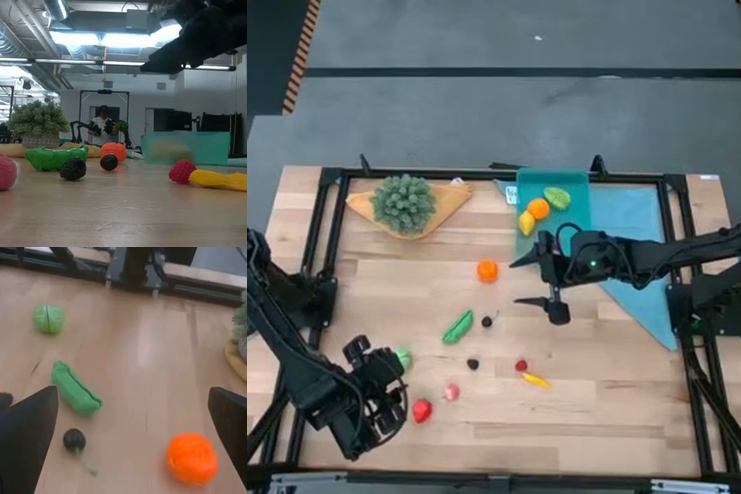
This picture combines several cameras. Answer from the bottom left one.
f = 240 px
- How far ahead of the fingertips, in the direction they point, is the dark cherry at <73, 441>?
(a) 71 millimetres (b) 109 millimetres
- b
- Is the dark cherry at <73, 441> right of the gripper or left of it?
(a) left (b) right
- a
